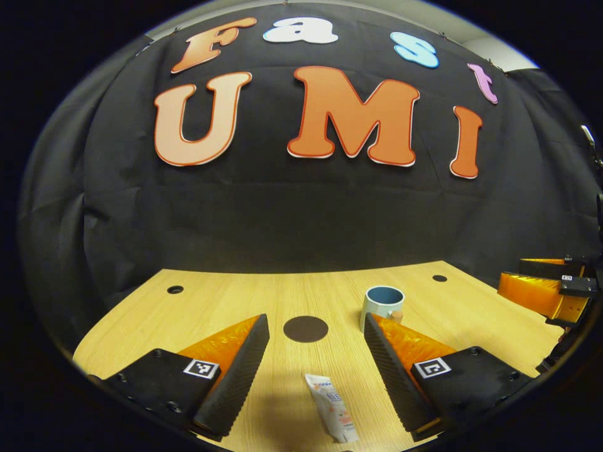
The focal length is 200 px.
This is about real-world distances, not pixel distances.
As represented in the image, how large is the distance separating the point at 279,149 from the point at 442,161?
490mm

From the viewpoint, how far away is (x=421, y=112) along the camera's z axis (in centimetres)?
42.8

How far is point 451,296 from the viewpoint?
381 mm

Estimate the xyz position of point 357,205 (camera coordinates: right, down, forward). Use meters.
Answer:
(0.147, -0.062, 0.510)

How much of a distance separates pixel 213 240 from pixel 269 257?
0.535 feet

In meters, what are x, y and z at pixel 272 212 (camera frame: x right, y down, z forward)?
(-0.072, -0.038, 0.496)

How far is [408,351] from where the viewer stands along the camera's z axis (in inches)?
3.20

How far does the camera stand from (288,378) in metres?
0.205

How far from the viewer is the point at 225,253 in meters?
0.525

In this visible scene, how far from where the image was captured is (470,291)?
1.278 feet

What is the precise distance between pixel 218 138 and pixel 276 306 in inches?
18.17

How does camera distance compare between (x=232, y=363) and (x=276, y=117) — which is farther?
(x=276, y=117)

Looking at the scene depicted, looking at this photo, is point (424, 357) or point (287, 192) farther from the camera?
point (287, 192)

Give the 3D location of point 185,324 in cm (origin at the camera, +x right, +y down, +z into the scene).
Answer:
(-23.7, 21.9, 30.8)

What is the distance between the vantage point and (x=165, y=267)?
0.530 meters

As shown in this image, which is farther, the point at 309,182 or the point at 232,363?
the point at 309,182

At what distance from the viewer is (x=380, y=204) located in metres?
0.514

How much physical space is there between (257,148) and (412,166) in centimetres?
42.2

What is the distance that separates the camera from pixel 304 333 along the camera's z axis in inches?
12.33

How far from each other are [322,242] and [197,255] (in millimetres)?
362

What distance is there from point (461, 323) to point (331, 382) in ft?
1.002
